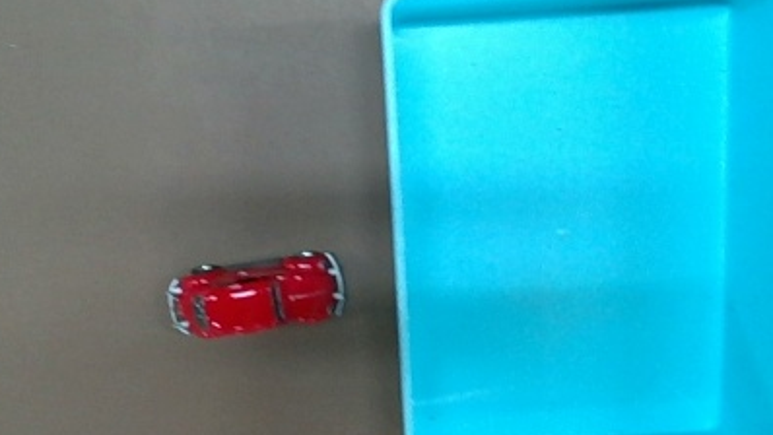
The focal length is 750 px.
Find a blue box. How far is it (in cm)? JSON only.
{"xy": [616, 142], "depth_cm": 49.7}
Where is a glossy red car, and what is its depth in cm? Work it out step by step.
Pixel: (216, 301)
Edge pixels: (170, 307), (343, 283)
Size in the image = √((343 − 170)² + (307 − 283)²) = 175 px
Actual size ≈ 11.6 cm
Depth = focal length × actual size / size in the image = 750 × 11.6 / 175 = 49.7 cm
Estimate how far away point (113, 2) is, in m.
0.488
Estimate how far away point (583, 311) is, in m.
0.518
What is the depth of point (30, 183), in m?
0.509
